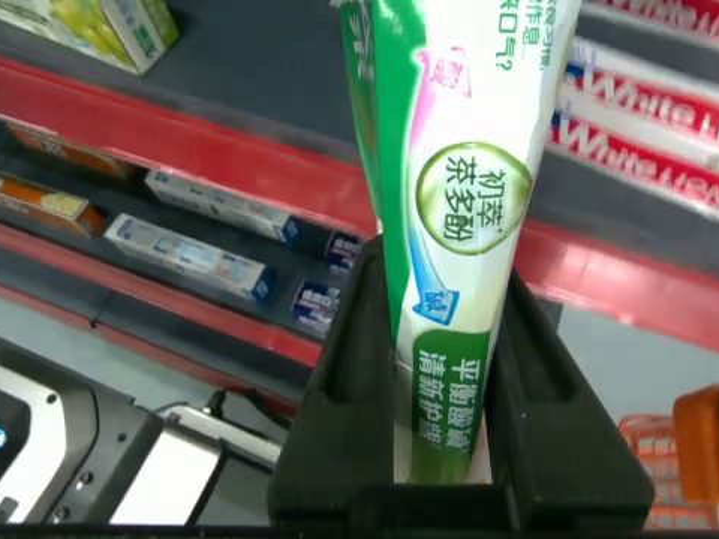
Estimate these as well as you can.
Q: Using depth, how far is the red strip seen at 220,135 from the spot at pixel 259,180? Measure in cm.
A: 3.2 centimeters
Q: The red strip seen at 220,135 farther than the spot at pixel 556,419 by? Measure in cm.
A: 20.7 centimeters
Q: Let me know the depth of the spot at pixel 718,174. Measure in cm.
A: 21.5 centimeters
Q: Let me check the distance from the spot at pixel 301,168 to the spot at pixel 29,186. Measure in cm.
A: 64.0 centimeters
